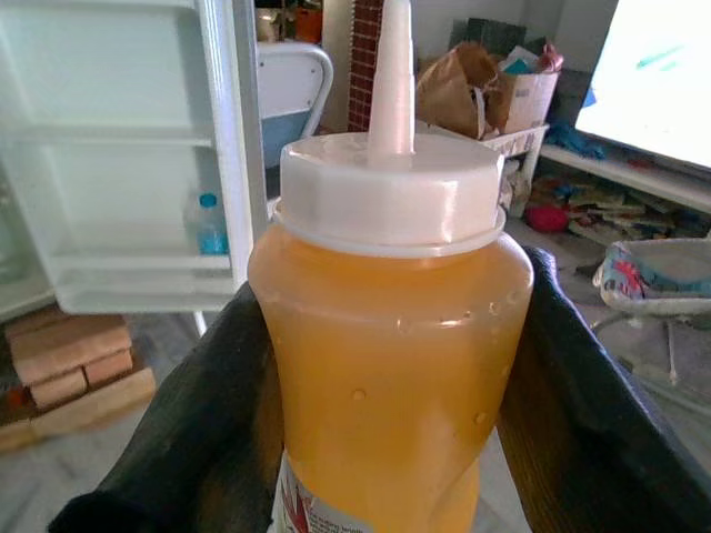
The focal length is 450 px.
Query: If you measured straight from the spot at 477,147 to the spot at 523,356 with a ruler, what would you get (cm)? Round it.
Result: About 3 centimeters, straight-line.
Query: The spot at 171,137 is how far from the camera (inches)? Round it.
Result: Approximately 28 inches.
